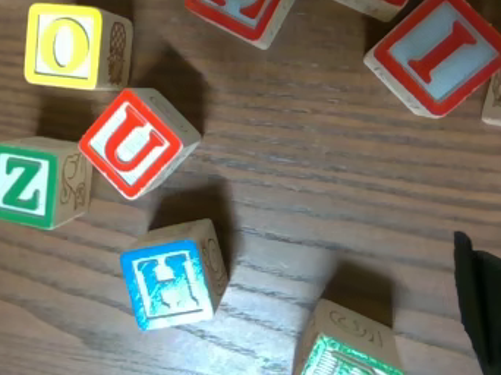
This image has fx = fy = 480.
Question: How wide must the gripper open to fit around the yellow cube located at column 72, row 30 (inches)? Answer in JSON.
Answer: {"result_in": 1.6}

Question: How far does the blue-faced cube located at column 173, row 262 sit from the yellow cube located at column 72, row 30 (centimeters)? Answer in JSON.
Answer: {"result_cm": 9.2}

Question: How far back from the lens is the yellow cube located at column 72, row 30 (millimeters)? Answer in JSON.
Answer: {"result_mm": 173}

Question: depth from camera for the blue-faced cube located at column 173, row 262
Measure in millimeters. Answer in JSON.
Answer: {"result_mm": 171}

